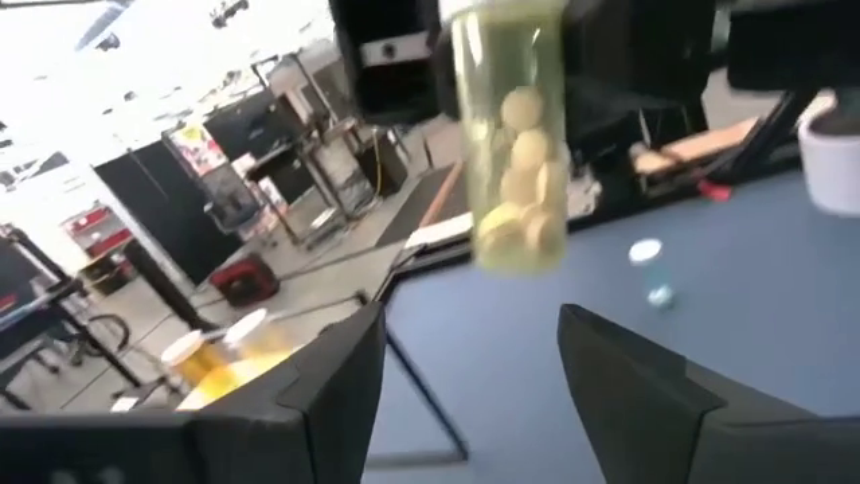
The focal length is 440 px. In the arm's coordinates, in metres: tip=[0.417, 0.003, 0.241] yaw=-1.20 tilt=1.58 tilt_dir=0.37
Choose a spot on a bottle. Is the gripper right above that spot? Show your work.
Bottle: at (518, 148)
Spot straight below the gripper: below the picture
Offset right in the picture ≈ 0.027 m
Offset up in the picture ≈ 0.005 m
Picture right, in the arm's axes = (cos(yaw), sin(yaw)) = (cos(-1.20), sin(-1.20)) = (0.362, -0.932)
Picture up, in the arm's axes = (-sin(yaw), cos(yaw)) = (0.932, 0.362)
Move = offset right × picture right + offset up × picture up = 0.027 × (0.362, -0.932) + 0.005 × (0.932, 0.362) = (0.014, -0.023) m
Goal = tip + move = (0.417, 0.003) + (0.014, -0.023) = (0.431, -0.020) m
Distance to move = √(0.014² + (-0.023)²) = 0.027 m
Lined up (within 0.02 m)? 0.027 ≥ 0.02, so no
